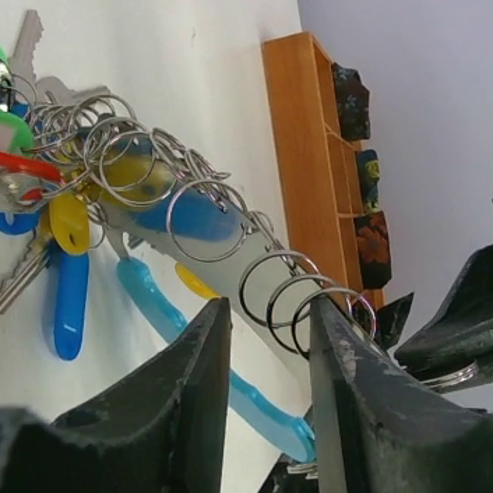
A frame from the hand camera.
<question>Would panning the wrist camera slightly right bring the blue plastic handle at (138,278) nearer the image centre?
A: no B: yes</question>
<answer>A</answer>
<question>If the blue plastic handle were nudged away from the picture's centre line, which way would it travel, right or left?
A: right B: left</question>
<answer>B</answer>
